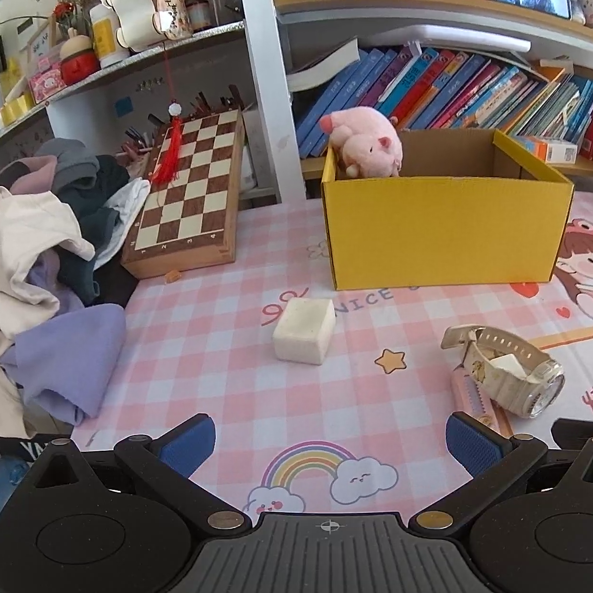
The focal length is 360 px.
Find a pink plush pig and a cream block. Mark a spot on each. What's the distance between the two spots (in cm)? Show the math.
Pink plush pig: at (366, 141), depth ≈ 32.4 cm
Cream block: at (304, 329), depth ≈ 28.7 cm
Gap across the image ≈ 19.9 cm
Depth gap = 32.4 - 28.7 = 3.7 cm
Straight-line distance = √(gap across the image² + depth gap²) = √(19.9² + 3.7²) = 20.2 cm
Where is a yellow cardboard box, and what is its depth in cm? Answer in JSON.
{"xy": [445, 234], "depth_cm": 30.9}
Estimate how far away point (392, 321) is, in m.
0.324
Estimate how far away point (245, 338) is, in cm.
32.9
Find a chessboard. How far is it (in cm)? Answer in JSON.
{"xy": [187, 190], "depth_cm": 41.9}
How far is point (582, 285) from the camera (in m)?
0.335
